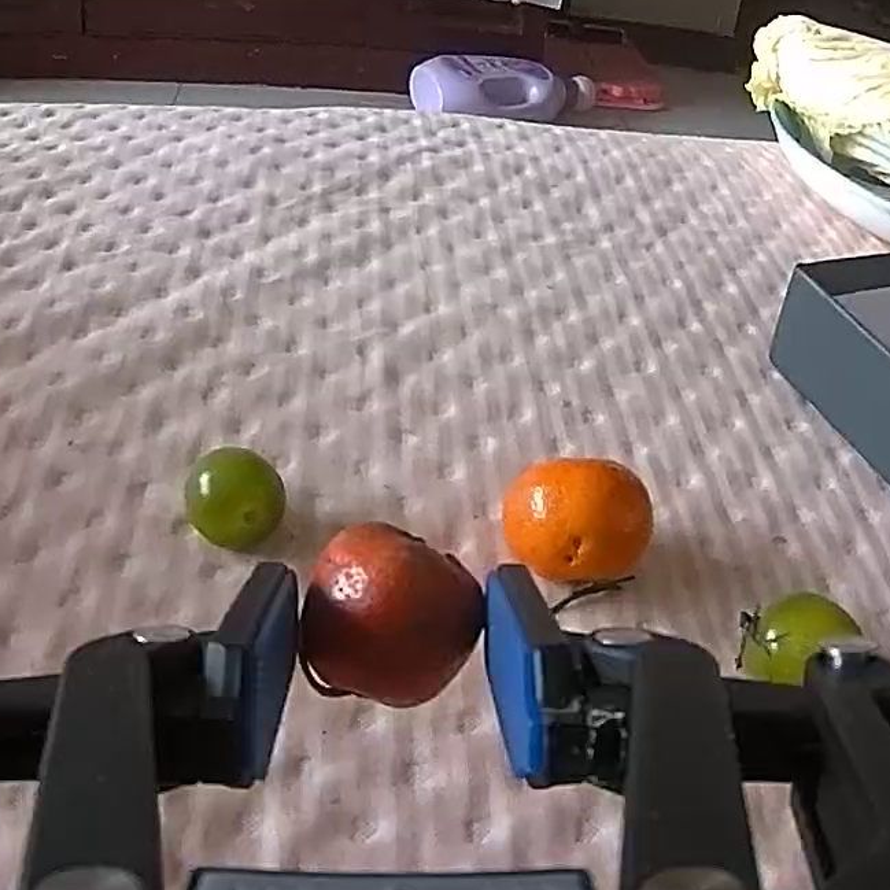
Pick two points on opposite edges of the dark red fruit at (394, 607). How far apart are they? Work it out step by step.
Actual size: about 2.8 cm
Edge pixels: (376, 703), (409, 532)
Size in the image = sqrt((409 - 376)^2 + (703 - 532)^2) = 174 px
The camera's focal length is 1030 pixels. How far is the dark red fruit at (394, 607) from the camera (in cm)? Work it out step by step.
Distance = focal length * actual size / size in the image = 1030 * 2.8 / 174 = 16.6 cm
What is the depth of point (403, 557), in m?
0.16
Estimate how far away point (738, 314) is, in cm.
40.5
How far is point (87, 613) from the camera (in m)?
0.25
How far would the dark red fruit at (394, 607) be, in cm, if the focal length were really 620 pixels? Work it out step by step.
Distance = focal length * actual size / size in the image = 620 * 2.8 / 174 = 10.0 cm
